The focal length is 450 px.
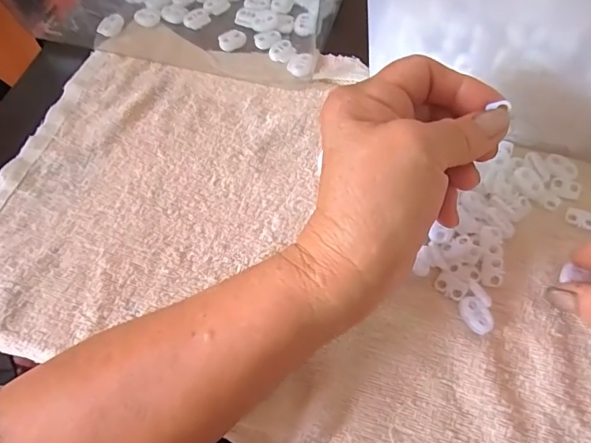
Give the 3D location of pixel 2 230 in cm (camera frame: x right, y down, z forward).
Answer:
(-19.6, 0.6, 30.4)

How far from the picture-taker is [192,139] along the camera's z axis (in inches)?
13.13

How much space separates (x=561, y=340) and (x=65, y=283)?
0.296 metres

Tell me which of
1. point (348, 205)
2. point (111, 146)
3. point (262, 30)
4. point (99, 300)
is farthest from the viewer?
point (262, 30)

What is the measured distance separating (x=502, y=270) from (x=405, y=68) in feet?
0.453

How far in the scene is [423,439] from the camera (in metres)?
0.236

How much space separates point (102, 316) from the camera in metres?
0.275

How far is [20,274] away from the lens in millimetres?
288

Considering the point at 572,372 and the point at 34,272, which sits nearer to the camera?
the point at 572,372

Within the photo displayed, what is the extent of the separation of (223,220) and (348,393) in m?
0.133

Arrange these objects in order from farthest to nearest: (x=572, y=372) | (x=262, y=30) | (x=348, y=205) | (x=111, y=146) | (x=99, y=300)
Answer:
(x=262, y=30) → (x=111, y=146) → (x=99, y=300) → (x=572, y=372) → (x=348, y=205)

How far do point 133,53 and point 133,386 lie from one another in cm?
28.6

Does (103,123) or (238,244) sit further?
(103,123)

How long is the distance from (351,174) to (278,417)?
14.3 cm

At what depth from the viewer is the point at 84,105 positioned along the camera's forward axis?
0.354 meters

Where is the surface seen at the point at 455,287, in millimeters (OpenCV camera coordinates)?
(95, 39, 270)

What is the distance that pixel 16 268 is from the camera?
0.290 m

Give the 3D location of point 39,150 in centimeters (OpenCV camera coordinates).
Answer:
(-19.0, -5.2, 33.6)

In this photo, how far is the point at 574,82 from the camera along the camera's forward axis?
25.6 centimetres

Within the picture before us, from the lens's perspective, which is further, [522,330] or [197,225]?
[197,225]

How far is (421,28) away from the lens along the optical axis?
0.281 meters

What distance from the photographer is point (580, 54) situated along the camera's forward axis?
253 millimetres

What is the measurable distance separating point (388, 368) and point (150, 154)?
0.714ft
